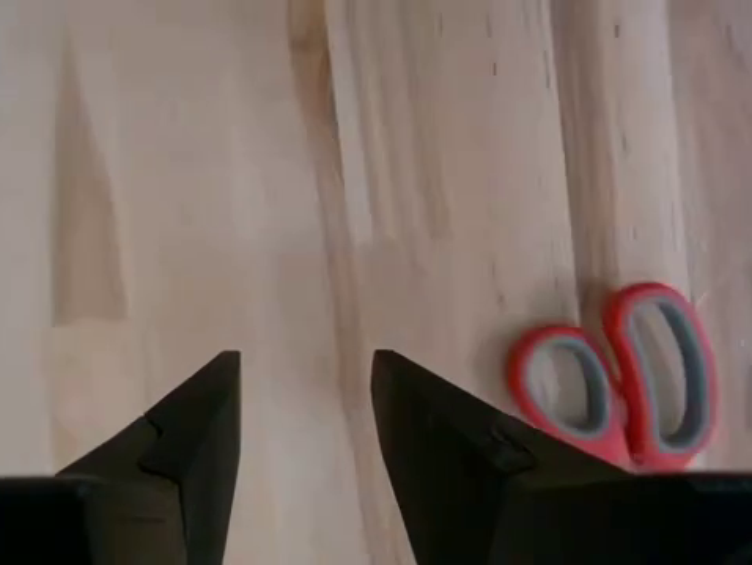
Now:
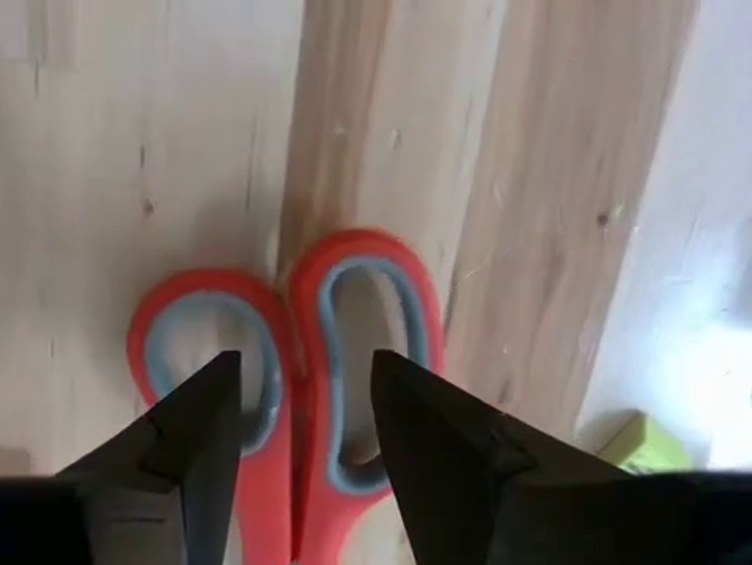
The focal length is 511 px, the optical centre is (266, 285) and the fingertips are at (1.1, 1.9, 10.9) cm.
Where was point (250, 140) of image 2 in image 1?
[551, 251]
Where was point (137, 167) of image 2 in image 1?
[491, 278]
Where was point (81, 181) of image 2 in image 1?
[461, 292]
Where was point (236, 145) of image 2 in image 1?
[543, 255]
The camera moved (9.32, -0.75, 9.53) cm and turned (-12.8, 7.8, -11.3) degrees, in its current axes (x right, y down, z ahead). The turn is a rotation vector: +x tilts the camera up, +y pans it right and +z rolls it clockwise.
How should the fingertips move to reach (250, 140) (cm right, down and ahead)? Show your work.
Same point in image 1: (551, 251)
Lens distortion: small
Without the rotation = (551, 251) rotated by (12.8, -7.8, 11.3) degrees = (484, 188)
Parallax in x = 484 - 250 = 234 px
Pixels from centre = 484 - 266 = 218 px
Depth = (focal length * move right - pixels from centre * move ahead) / parallax = (511 * 9.32 - 218 * 9.53) / 234 = (4762.52 - 2077.54) / 234 = 2684.98 / 234 = 11.5 cm
Right of the camera = (x - centre x) * depth / focal length = (250 - 266) * 11.5 / 511 = -0.4 cm
Down from the camera = (y - centre y) * depth / focal length = (140 - 285) * 11.5 / 511 = -3.3 cm
From the fingertips = (right, down, depth) - fingertips = (-0.4, -3.3, 11.5) - (1.1, 1.9, 10.9) = (-1.5, -5.2, 0.6) cm
Is that point where the fingertips would close? no
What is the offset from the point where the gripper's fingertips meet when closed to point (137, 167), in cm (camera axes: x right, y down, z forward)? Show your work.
Same point in image 1: (491, 278)
Lens distortion: small
Without the rotation = (491, 278) rotated by (12.8, -7.8, 11.3) degrees = (424, 202)
Parallax in x = 424 - 137 = 287 px
Pixels from centre = 424 - 266 = 158 px
Depth = (focal length * move right - pixels from centre * move ahead) / parallax = (511 * 9.32 - 158 * 9.53) / 287 = (4762.52 - 1505.74) / 287 = 3256.78 / 287 = 11.3 cm
Right of the camera = (x - centre x) * depth / focal length = (137 - 266) * 11.3 / 511 = -2.9 cm
Down from the camera = (y - centre y) * depth / focal length = (167 - 285) * 11.3 / 511 = -2.6 cm
From the fingertips = (right, down, depth) - fingertips = (-2.9, -2.6, 11.3) - (1.1, 1.9, 10.9) = (-4.0, -4.5, 0.4) cm
Is that point where the fingertips would close? no
